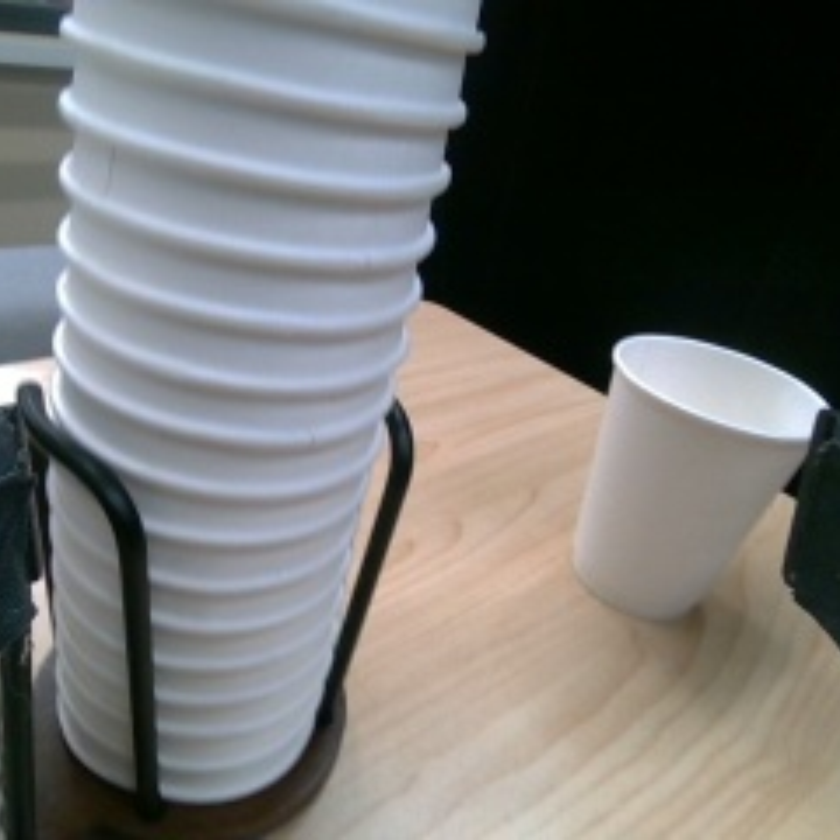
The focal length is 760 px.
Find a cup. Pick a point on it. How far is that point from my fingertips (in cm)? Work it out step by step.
Where the fingertips would meet: pixel (401, 463), depth: about 11.2 cm
Cup: pixel (670, 533), depth: about 32.0 cm
Forward = object depth - fingertip depth = 32.0 - 11.2 = 20.8 cm
Right of the fingertips: about 13.4 cm
Down from the fingertips: about 4.2 cm
Total distance = sqrt(forward^2 + right^2 + down^2) = sqrt(20.8^2 + 13.4^2 + 4.2^2) = 25.1 cm
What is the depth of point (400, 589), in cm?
34.0
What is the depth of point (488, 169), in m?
1.429
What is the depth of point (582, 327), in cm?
133.5
